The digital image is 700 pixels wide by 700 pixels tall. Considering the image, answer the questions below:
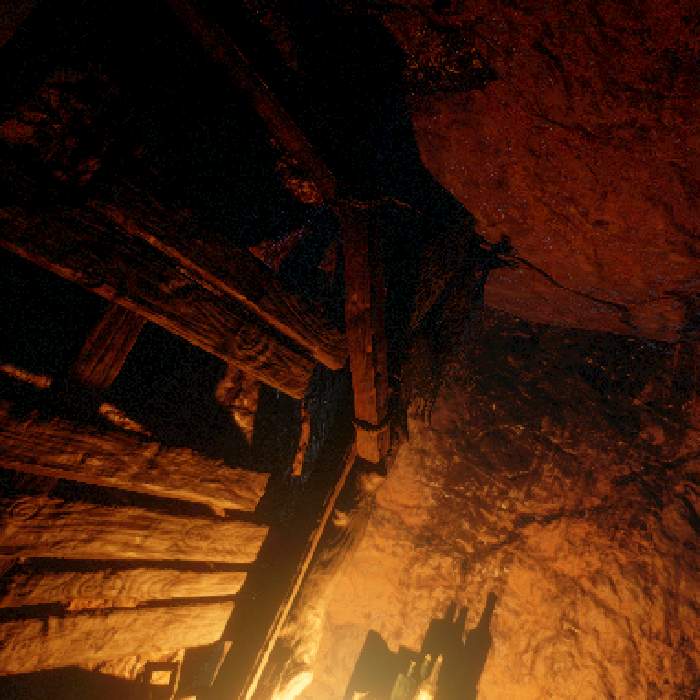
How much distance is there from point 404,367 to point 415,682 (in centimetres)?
242

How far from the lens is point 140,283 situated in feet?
7.78

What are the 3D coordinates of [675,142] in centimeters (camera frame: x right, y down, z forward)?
(146, -94, 256)

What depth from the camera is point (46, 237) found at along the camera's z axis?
6.56ft

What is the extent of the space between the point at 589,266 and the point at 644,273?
0.36 meters

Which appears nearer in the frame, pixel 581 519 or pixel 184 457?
pixel 184 457

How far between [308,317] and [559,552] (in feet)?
10.4

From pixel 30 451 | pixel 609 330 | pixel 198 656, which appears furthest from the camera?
pixel 609 330

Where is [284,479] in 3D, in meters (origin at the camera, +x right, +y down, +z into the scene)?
(-0.44, 0.86, 4.01)

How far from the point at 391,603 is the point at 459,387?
82.5 inches

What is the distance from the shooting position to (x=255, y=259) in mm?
2891

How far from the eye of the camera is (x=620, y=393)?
5.20 metres

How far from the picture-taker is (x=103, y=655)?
112 inches

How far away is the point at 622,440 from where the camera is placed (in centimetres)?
510

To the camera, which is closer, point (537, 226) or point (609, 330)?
point (537, 226)

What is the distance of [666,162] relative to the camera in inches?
110

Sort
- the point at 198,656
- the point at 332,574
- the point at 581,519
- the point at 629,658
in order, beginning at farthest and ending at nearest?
the point at 581,519 > the point at 629,658 > the point at 332,574 > the point at 198,656

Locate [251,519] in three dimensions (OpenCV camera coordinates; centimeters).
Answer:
(-62, 107, 380)

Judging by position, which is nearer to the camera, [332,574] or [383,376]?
[383,376]

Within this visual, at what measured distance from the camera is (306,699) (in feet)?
17.8

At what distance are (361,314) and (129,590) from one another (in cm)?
180

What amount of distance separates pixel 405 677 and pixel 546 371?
2867 mm

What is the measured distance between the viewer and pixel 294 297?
3.24m
